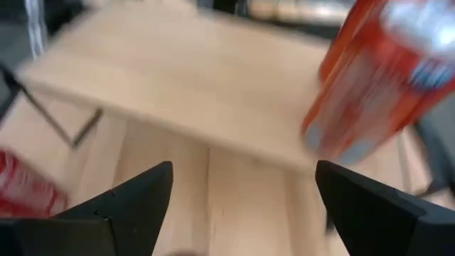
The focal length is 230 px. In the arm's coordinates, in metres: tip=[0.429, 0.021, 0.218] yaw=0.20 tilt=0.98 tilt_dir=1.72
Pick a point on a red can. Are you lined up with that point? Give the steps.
Red can: pixel (32, 198)
Where the gripper would land if lowered straight down: (219, 245)
Gap right in the picture: about -0.206 m
Gap up in the picture: about 0.032 m
Picture right, in the arm's axes = (cos(yaw), sin(yaw)) = (cos(0.20), sin(0.20)) = (0.980, 0.199)
Picture up, in the arm's axes = (-sin(yaw), cos(yaw)) = (-0.199, 0.980)
Move = gap right * picture right + gap up * picture up = -0.206 * (0.980, 0.199) + 0.032 * (-0.199, 0.980) = (-0.208, -0.010) m
Target = tip + move = (0.429, 0.021) + (-0.208, -0.010) = (0.221, 0.011) m
Distance to move = sqrt((-0.208)^2 + (-0.010)^2) = 0.208 m
Lined up (within 0.02 m)? 0.208 >= 0.02, so no
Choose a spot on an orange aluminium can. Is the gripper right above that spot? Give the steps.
Orange aluminium can: pixel (389, 80)
Where the gripper would land if lowered straight down: (219, 245)
Gap right in the picture: about 0.082 m
Gap up in the picture: about 0.050 m
Picture right, in the arm's axes = (cos(yaw), sin(yaw)) = (cos(0.20), sin(0.20)) = (0.980, 0.199)
Picture up, in the arm's axes = (-sin(yaw), cos(yaw)) = (-0.199, 0.980)
Move = gap right * picture right + gap up * picture up = 0.082 * (0.980, 0.199) + 0.050 * (-0.199, 0.980) = (0.070, 0.065) m
Target = tip + move = (0.429, 0.021) + (0.070, 0.065) = (0.499, 0.086) m
Distance to move = sqrt(0.070^2 + 0.065^2) = 0.096 m
Lined up (within 0.02 m)? 0.096 >= 0.02, so no
